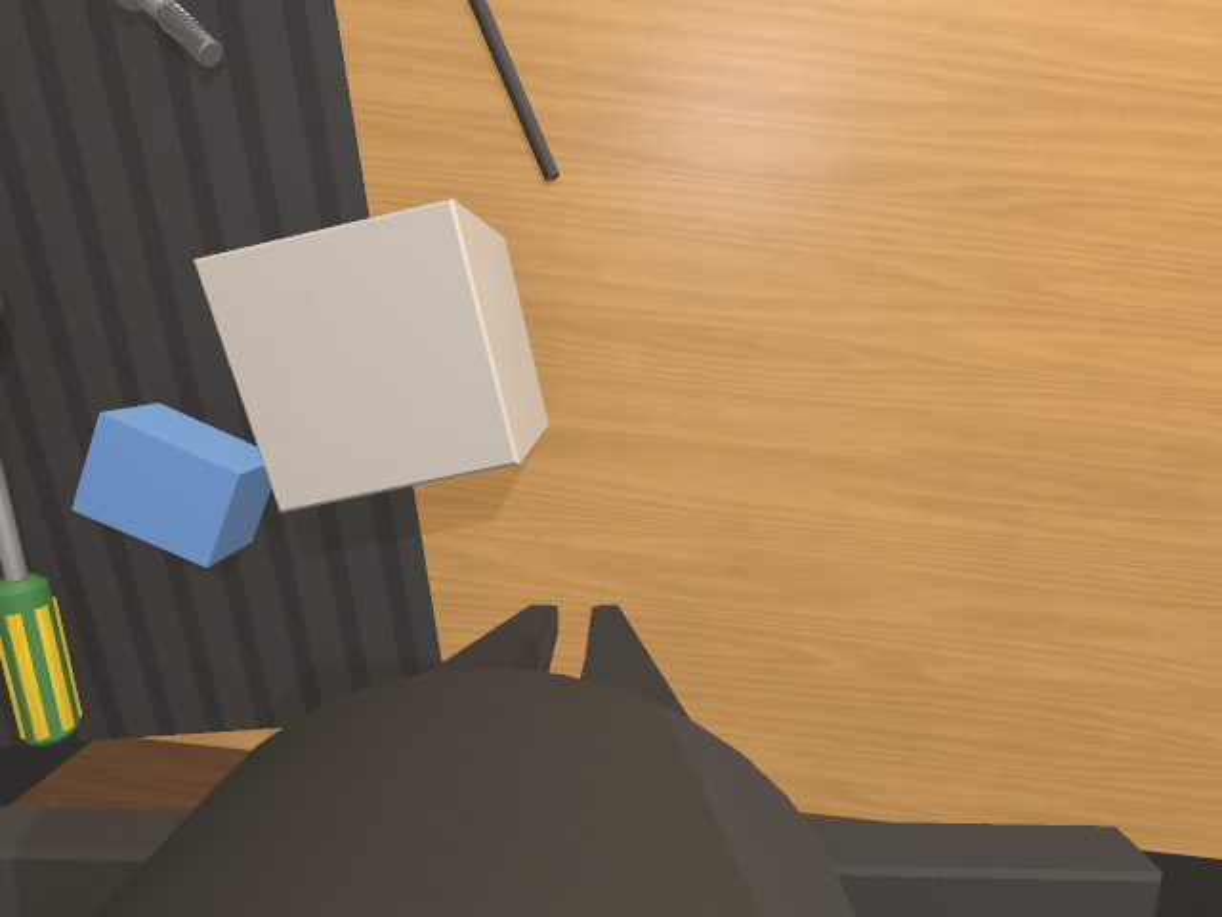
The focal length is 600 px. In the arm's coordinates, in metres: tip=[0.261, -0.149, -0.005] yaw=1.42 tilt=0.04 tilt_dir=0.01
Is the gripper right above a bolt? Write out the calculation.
Bolt: at (180, 27)
Where the gripper would land: (593, 502)
Offset right in the picture ≈ -0.111 m
Offset up in the picture ≈ 0.139 m
Picture right, in the arm's axes = (cos(yaw), sin(yaw)) = (cos(1.42), sin(1.42)) = (0.150, 0.989)
Picture up, in the arm's axes = (-sin(yaw), cos(yaw)) = (-0.989, 0.150)
Move = offset right × picture right + offset up × picture up = -0.111 × (0.150, 0.989) + 0.139 × (-0.989, 0.150) = (-0.154, -0.089) m
New position = tip + move = (0.261, -0.149) + (-0.154, -0.089) = (0.107, -0.238) m
Distance to move = √((-0.154)² + (-0.089)²) = 0.178 m
Lined up (within 0.02 m)? 0.178 ≥ 0.02, so no
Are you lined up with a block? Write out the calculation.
Block: at (379, 354)
Where the gripper would land: (593, 502)
Offset right in the picture ≈ -0.044 m
Offset up in the picture ≈ 0.053 m
Picture right, in the arm's axes = (cos(yaw), sin(yaw)) = (cos(1.42), sin(1.42)) = (0.150, 0.989)
Picture up, in the arm's axes = (-sin(yaw), cos(yaw)) = (-0.989, 0.150)
Move = offset right × picture right + offset up × picture up = -0.044 × (0.150, 0.989) + 0.053 × (-0.989, 0.150) = (-0.059, -0.036) m
New position = tip + move = (0.261, -0.149) + (-0.059, -0.036) = (0.202, -0.185) m
Distance to move = √((-0.059)² + (-0.036)²) = 0.069 m
Lined up (within 0.02 m)? 0.069 ≥ 0.02, so no
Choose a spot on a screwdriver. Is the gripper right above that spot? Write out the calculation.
Screwdriver: at (33, 644)
Where the gripper would land: (593, 502)
Offset right in the picture ≈ -0.190 m
Offset up in the picture ≈ -0.046 m
Picture right, in the arm's axes = (cos(yaw), sin(yaw)) = (cos(1.42), sin(1.42)) = (0.150, 0.989)
Picture up, in the arm's axes = (-sin(yaw), cos(yaw)) = (-0.989, 0.150)
Move = offset right × picture right + offset up × picture up = -0.190 × (0.150, 0.989) + (-0.046) × (-0.989, 0.150) = (0.017, -0.195) m
New position = tip + move = (0.261, -0.149) + (0.017, -0.195) = (0.278, -0.344) m
Distance to move = √(0.017² + (-0.195)²) = 0.196 m
Lined up (within 0.02 m)? 0.196 ≥ 0.02, so no
